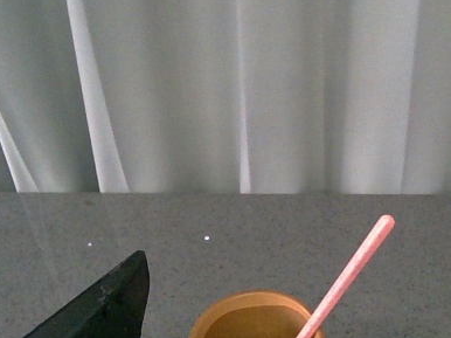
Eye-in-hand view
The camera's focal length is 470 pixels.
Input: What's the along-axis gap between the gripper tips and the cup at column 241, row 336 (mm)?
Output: Roughly 138 mm.
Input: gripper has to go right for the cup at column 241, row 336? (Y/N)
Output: N.
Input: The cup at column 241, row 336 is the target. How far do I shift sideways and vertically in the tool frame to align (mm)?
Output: 43 mm to the left; 193 mm down.
